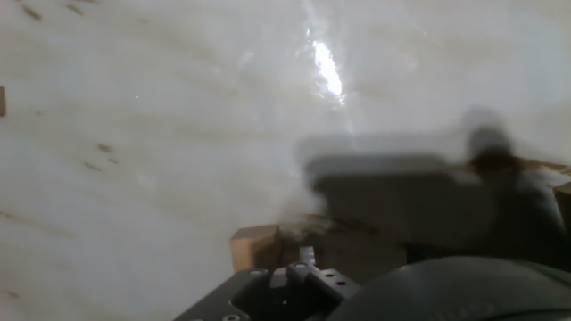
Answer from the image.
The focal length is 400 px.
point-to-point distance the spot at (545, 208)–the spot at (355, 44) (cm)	17.4
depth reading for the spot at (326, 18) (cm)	27.6
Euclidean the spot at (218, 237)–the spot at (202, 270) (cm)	2.8
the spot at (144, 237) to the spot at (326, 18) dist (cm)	20.4
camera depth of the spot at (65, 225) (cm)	30.2
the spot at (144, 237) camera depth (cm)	29.9
